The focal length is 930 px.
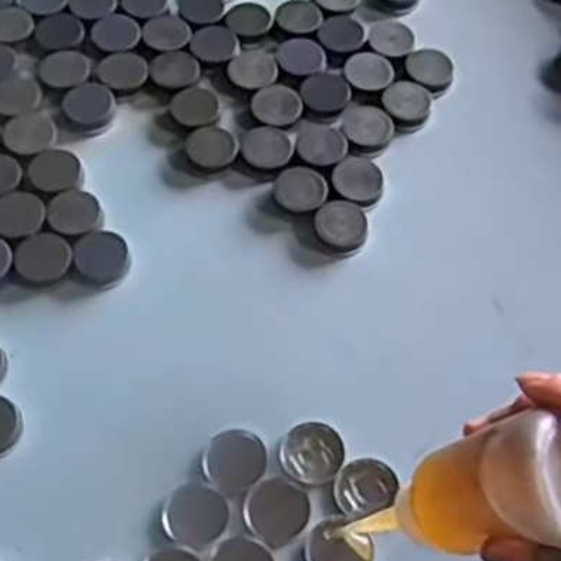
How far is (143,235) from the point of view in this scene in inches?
22.26

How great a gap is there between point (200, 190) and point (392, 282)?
13.4 cm

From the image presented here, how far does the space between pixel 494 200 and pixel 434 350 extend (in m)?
0.113

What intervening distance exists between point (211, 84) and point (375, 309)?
19.4 centimetres

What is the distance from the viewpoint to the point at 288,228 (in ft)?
1.883

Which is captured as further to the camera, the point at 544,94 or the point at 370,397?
the point at 544,94

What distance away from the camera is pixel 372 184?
58.6 cm

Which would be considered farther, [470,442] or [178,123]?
[178,123]

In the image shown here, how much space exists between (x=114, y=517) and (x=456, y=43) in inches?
15.58

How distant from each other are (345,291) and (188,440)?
132 millimetres

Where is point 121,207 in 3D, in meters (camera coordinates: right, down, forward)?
(-0.098, -0.045, 0.574)

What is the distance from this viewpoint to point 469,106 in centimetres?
62.5

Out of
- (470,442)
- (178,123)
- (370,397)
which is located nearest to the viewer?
(470,442)

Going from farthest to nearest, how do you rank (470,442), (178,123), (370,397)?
(178,123), (370,397), (470,442)

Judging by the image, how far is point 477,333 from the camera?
1.800 ft

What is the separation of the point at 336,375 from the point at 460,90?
0.746 feet

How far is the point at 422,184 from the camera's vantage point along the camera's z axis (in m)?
0.595

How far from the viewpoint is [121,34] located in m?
0.641

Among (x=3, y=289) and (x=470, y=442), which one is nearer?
(x=470, y=442)

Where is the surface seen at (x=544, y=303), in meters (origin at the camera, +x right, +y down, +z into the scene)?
(0.158, 0.014, 0.558)

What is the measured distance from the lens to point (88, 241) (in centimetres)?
55.9

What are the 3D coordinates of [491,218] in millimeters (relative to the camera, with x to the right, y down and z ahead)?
(133, -39, 586)

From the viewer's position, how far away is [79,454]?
0.497 meters
